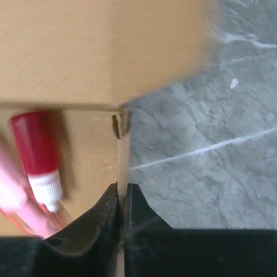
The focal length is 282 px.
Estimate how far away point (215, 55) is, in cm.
15.5
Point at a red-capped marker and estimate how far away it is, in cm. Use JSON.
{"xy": [33, 152], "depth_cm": 15.6}
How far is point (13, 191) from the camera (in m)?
0.166
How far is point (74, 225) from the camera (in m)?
0.088
